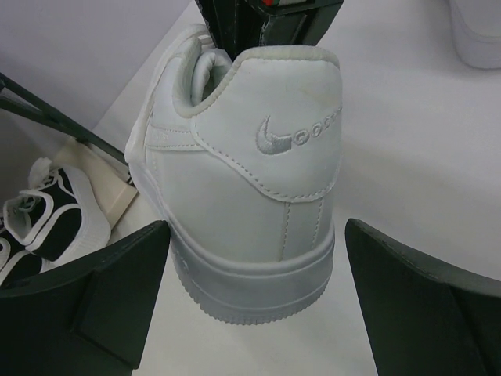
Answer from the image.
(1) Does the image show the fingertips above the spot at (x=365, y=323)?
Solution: yes
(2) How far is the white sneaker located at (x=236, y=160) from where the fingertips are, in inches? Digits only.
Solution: 2.0
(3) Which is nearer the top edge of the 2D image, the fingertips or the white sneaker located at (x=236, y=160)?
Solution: the white sneaker located at (x=236, y=160)
